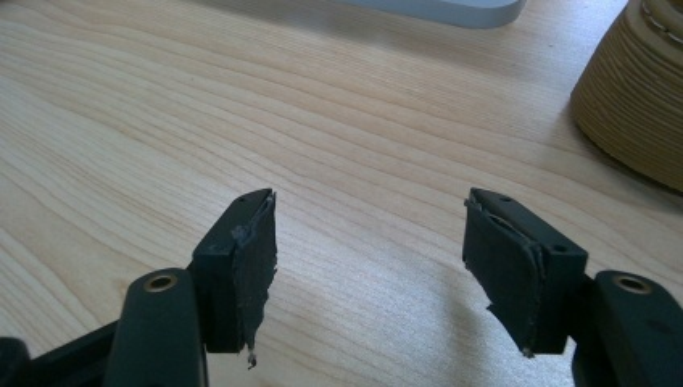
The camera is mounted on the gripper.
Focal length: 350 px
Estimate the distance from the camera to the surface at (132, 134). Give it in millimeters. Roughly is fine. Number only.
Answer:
181
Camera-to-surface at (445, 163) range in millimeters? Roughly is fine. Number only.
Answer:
149
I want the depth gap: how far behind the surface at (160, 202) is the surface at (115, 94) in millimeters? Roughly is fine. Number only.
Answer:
47
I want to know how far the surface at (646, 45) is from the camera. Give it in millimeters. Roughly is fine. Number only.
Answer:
115
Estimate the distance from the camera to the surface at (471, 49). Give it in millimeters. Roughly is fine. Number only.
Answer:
188
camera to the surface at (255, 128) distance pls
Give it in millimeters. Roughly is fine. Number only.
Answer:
173
